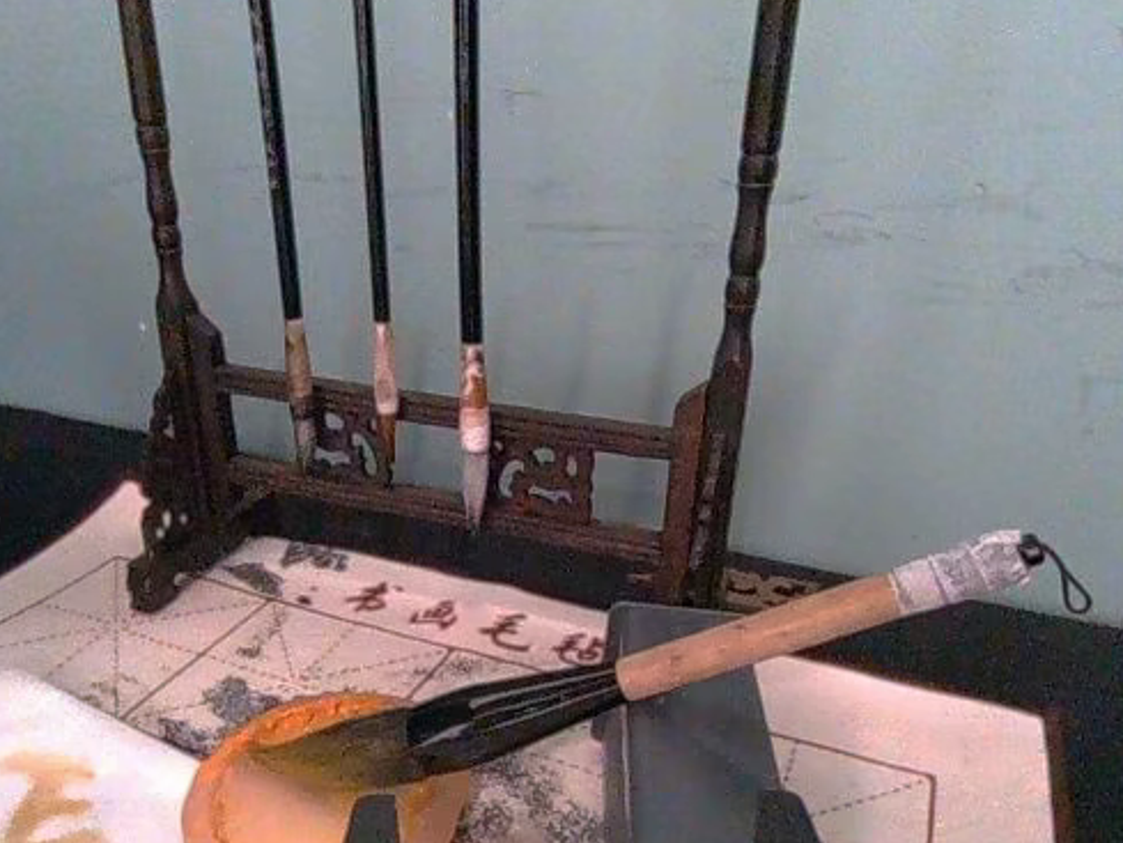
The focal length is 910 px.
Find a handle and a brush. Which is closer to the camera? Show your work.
Handle: at (988, 563), depth ≈ 22.6 cm
Brush: at (462, 729), depth ≈ 28.3 cm
Depths: 22.6 < 28.3
Closer to the camera: handle
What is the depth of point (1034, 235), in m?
0.374
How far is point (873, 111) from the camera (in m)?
0.377
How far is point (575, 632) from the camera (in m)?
0.414
